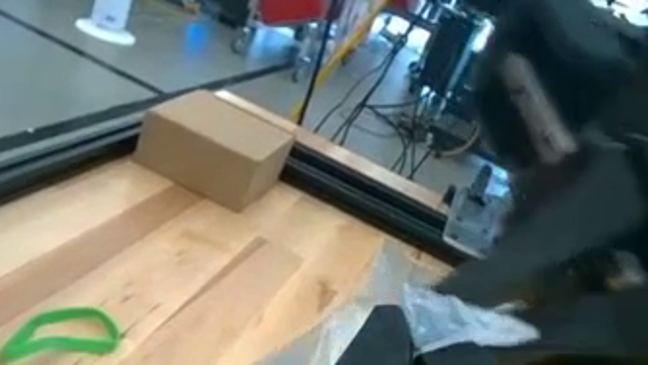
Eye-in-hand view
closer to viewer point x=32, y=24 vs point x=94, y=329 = point x=94, y=329
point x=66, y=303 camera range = 35.9cm
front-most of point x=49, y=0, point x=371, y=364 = point x=371, y=364
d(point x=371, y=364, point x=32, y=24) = 329.5cm
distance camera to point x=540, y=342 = 15.1cm
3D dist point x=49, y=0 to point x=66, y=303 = 347.4cm
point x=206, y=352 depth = 36.6cm
